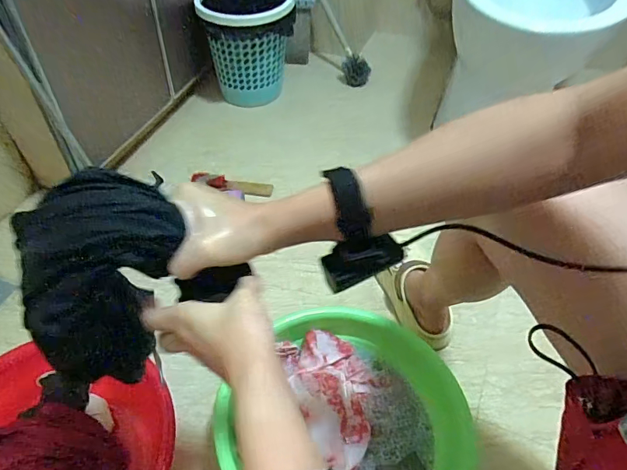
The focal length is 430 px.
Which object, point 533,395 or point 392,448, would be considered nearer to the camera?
point 392,448

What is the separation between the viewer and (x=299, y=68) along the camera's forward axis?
55.98 inches

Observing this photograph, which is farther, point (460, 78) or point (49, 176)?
point (460, 78)

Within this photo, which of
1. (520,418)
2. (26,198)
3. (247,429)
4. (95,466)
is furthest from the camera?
(26,198)

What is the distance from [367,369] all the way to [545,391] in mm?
321

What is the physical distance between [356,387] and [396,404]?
0.219 feet

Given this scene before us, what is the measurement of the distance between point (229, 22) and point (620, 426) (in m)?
1.089

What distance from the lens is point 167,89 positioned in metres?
1.197

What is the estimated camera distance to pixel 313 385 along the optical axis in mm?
648

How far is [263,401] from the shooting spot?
246 millimetres

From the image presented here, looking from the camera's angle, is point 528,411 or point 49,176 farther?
point 49,176

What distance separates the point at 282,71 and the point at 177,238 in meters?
1.125

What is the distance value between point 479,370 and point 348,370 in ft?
0.845

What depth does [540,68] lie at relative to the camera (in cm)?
128.1

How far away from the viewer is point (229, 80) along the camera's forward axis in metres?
1.264

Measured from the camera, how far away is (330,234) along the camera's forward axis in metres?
0.365

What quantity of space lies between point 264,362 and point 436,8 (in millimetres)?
1613

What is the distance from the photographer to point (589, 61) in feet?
4.305

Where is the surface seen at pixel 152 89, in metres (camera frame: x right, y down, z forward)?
(-0.458, -0.405, 1.212)

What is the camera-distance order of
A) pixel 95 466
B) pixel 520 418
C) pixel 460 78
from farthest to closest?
pixel 460 78 > pixel 520 418 > pixel 95 466

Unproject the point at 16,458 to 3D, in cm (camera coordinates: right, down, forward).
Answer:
(-45.5, 34.2, 58.8)

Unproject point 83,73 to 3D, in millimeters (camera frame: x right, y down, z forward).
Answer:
(-589, -408, 1079)

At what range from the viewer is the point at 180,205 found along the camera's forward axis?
1.102 ft
